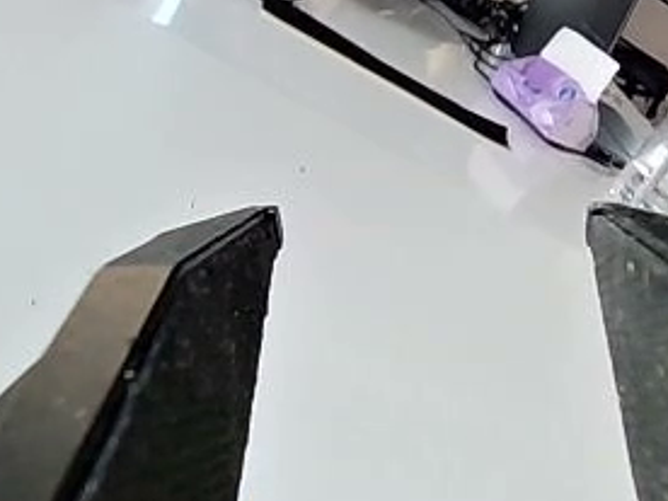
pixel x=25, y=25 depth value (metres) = 0.416
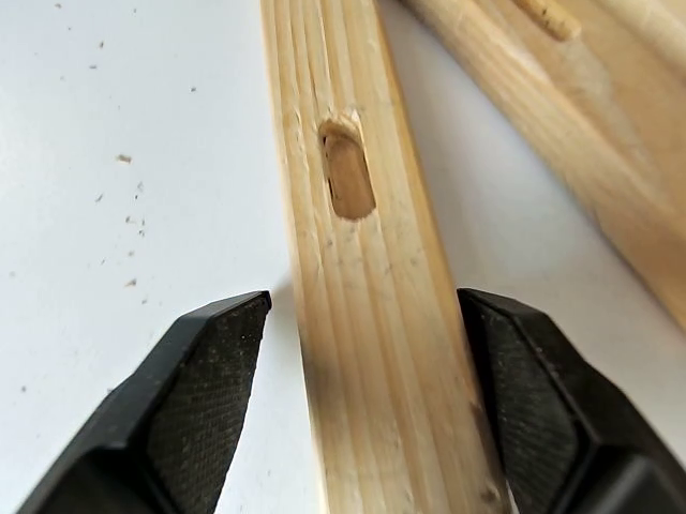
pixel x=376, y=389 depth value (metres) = 0.077
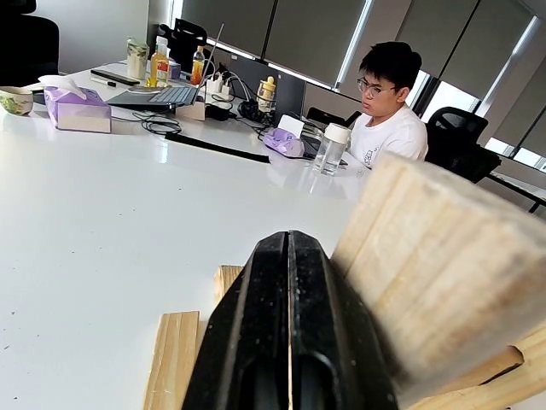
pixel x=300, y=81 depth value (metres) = 0.844
